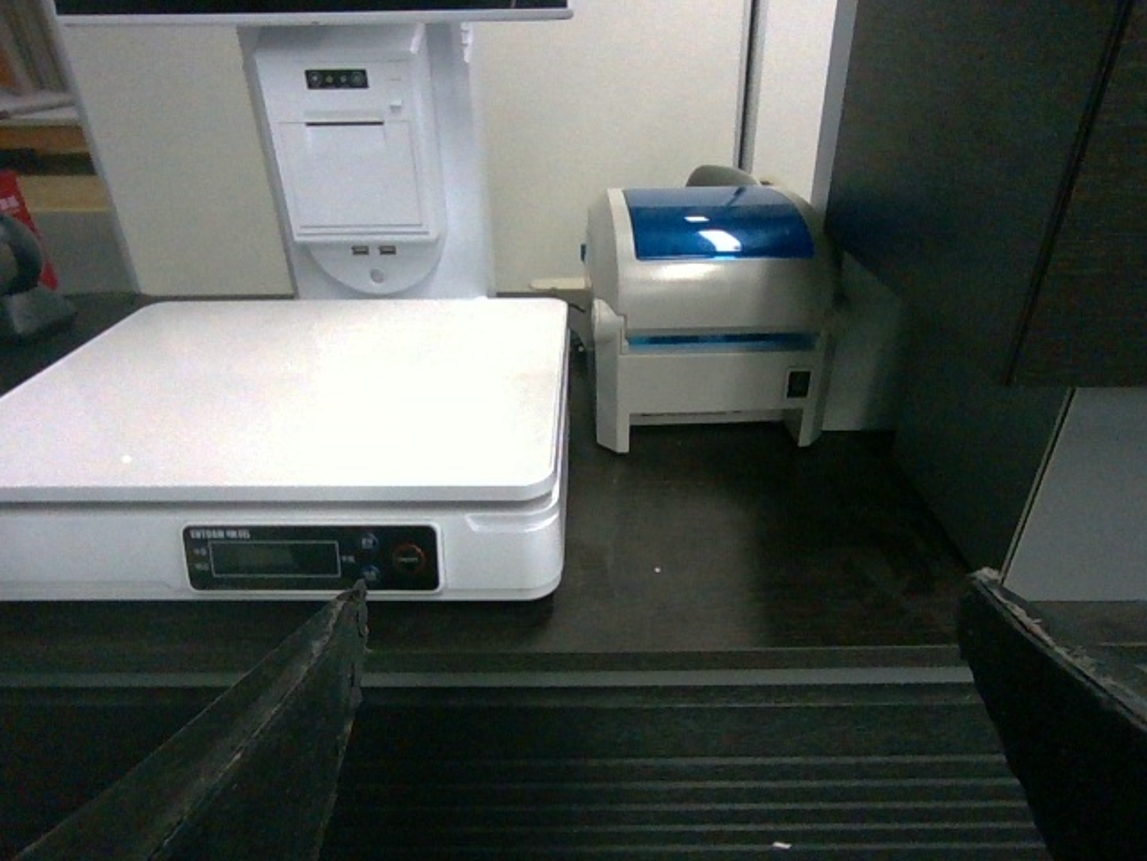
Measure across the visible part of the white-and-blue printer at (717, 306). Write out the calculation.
Real size ≈ 17.3 cm
Edge pixels: (587, 312), (834, 302)
Apparent size = sqrt((834 - 587)^2 + (312 - 302)^2) = 247 px
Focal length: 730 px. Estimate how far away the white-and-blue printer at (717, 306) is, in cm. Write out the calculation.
Depth = focal length * real size / apparent size = 730 * 17.3 / 247 = 51.1 cm
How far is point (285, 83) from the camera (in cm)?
55.3
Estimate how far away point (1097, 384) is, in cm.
29.1
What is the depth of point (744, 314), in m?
0.503
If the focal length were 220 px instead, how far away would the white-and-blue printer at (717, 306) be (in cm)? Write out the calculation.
Depth = focal length * real size / apparent size = 220 * 17.3 / 247 = 15.4 cm
